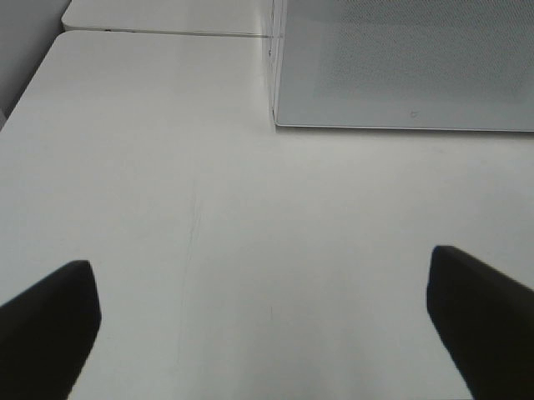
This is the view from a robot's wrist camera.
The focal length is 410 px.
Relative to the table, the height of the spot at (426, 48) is 12.7cm.
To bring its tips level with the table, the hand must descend 24.5cm.
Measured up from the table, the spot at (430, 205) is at 0.0cm.
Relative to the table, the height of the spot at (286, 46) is 12.2cm.
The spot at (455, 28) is 15.1cm above the table.
